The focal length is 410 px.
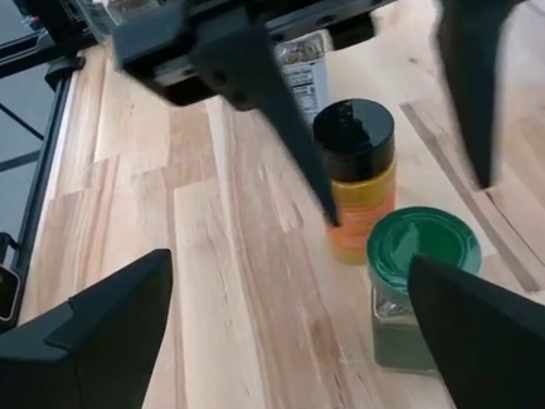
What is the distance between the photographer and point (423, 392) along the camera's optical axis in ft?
0.773

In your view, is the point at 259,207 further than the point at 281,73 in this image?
Yes

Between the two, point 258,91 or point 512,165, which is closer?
point 258,91

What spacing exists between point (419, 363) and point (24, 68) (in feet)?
2.203

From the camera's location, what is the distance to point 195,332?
286mm

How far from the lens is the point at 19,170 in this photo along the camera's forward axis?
1.783 m

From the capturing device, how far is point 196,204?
1.182 ft

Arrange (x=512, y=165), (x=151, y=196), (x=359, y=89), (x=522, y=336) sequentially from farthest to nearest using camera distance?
(x=359, y=89) → (x=151, y=196) → (x=512, y=165) → (x=522, y=336)

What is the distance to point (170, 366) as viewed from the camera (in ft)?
0.902

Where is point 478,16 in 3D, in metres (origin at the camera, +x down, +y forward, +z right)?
(-0.061, 0.134, 0.067)

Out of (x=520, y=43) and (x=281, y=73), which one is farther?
(x=520, y=43)

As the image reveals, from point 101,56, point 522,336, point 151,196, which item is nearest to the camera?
point 522,336

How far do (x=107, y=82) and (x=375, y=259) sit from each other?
0.477m

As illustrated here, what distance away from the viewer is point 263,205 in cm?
34.3

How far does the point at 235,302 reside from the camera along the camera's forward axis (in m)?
0.295

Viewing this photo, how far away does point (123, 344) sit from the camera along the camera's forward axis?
0.075 meters

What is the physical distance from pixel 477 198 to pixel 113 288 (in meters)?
0.291

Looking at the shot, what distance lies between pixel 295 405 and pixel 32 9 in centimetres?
61.2

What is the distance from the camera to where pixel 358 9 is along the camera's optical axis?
157mm

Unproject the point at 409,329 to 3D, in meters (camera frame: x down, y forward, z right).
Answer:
(0.059, 0.197, 0.065)

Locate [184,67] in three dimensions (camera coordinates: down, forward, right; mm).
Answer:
(-58, 169, -37)

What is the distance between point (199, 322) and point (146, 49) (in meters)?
0.201

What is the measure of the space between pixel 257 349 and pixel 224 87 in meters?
0.179
